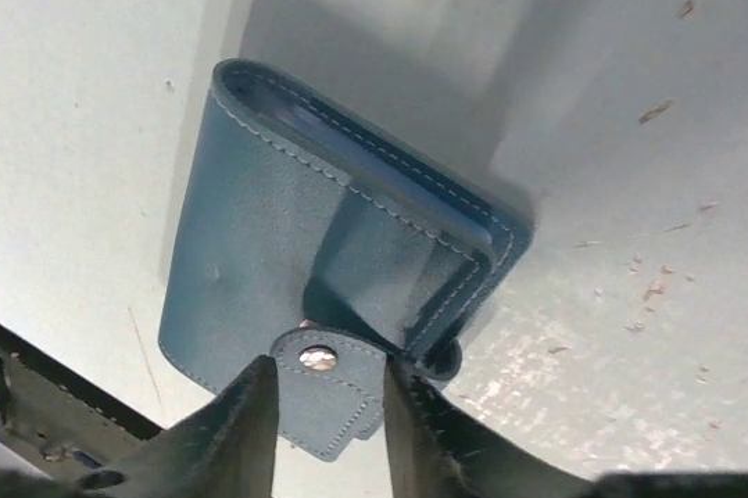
Prompt: Planning a pinch grasp on the wallet: how wide is it?
Response: 8.0 cm

Prompt: Tell me how far into the scene the wallet sits, measured from the camera.
Response: 13.7 cm

